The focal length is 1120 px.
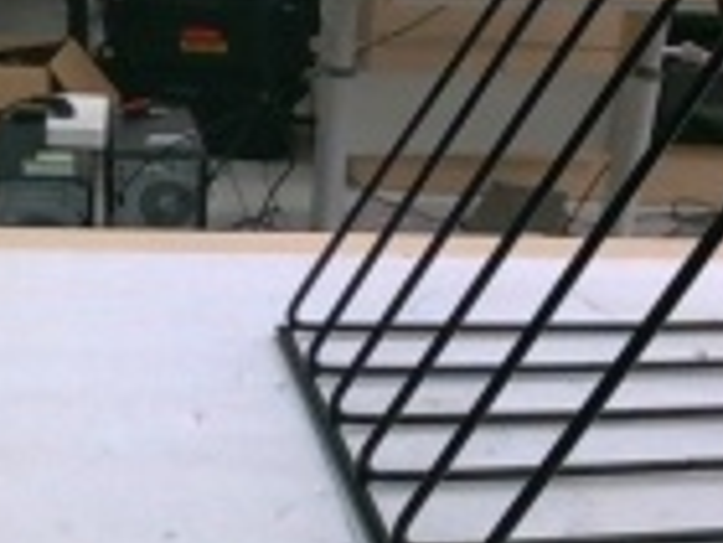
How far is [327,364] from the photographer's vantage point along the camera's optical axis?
35.9 centimetres

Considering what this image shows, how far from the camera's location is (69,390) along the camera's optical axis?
1.094ft

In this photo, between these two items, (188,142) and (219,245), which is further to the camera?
(188,142)

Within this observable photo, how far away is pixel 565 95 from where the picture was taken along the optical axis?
2107mm

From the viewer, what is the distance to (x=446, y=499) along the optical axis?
0.298 meters

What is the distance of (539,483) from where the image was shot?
229 millimetres

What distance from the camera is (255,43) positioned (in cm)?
274.0

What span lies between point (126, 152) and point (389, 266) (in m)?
1.311

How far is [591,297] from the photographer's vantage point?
17.24 inches

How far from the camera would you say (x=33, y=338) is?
0.364m

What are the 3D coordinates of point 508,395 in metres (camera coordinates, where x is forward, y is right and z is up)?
(0.356, 0.045, -0.039)

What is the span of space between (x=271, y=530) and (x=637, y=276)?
241mm

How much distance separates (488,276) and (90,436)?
0.389 feet

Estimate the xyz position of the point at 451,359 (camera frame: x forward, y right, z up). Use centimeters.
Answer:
(37.9, 2.9, -2.9)

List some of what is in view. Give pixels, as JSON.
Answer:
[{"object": "rack", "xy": [704, 188]}]
